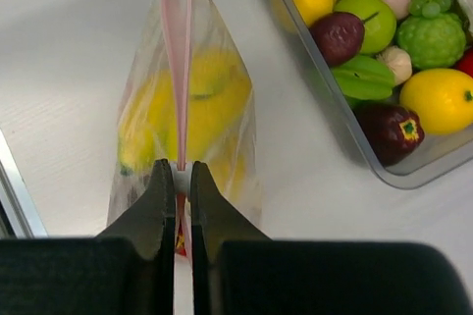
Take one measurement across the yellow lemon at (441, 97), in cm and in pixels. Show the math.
Real span ≈ 7.7 cm
Edges: (420, 72), (466, 125)
Span in the image = √((466 − 420)² + (125 − 72)²) = 70 px
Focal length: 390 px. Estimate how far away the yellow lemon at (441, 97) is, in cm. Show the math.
Distance from the camera = focal length × real span ÷ span in the image = 390 × 7.7 ÷ 70 = 42.9 cm
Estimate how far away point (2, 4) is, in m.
0.46
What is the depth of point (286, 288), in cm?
3.1
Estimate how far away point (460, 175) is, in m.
0.48
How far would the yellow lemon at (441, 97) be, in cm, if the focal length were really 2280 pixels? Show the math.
Distance from the camera = focal length × real span ÷ span in the image = 2280 × 7.7 ÷ 70 = 250.8 cm
